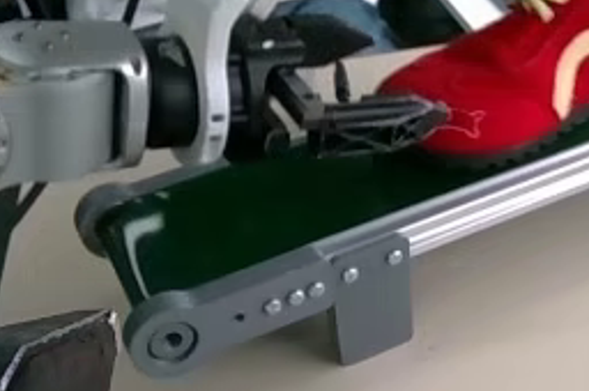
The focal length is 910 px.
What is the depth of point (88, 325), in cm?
9.5
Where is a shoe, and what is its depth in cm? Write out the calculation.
Position in the image: (516, 81)
Opposite edges: (507, 14), (572, 125)
Apparent size = sqrt((572 - 507)**2 + (125 - 14)**2) = 129 px
Actual size ~ 6.1 cm
Distance = focal length * actual size / apparent size = 910 * 6.1 / 129 = 43.0 cm
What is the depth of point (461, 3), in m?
0.91
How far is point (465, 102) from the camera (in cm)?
41.1
